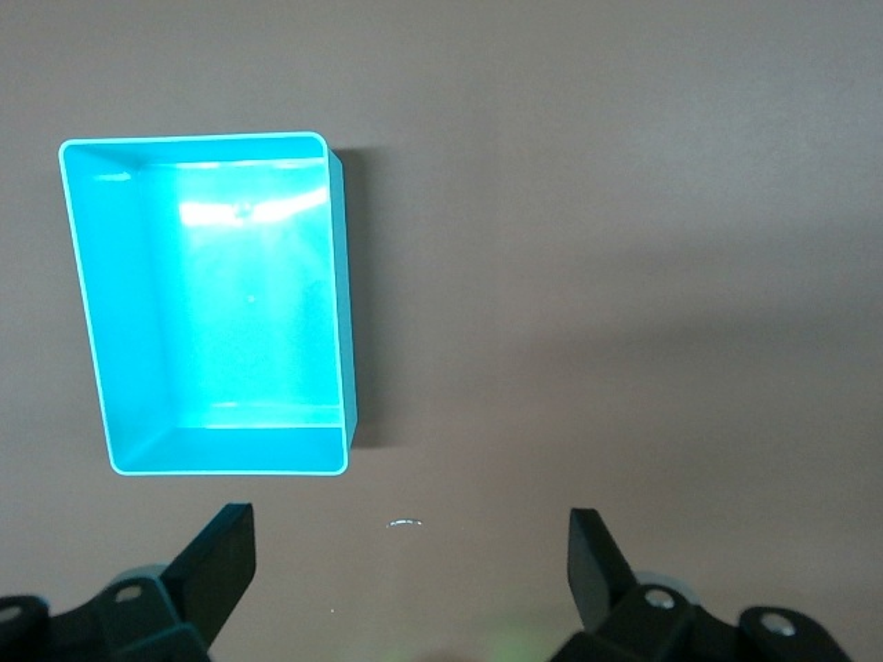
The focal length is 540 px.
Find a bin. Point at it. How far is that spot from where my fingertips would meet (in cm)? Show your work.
Where the fingertips would meet: pixel (412, 539), depth ~ 16.4 cm
Bin: pixel (97, 331), depth ~ 51.1 cm
Forward = object depth - fingertip depth = 51.1 - 16.4 = 34.7 cm
Right of the fingertips ~ -32.6 cm
Down from the fingertips ~ -6.7 cm
Total distance = sqrt(forward**2 + right**2 + down**2) = sqrt(34.7**2 + (-32.6)**2 + (-6.7)**2) = 48.1 cm
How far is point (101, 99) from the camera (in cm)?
55.3
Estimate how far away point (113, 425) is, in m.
0.533
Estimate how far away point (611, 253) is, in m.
0.574
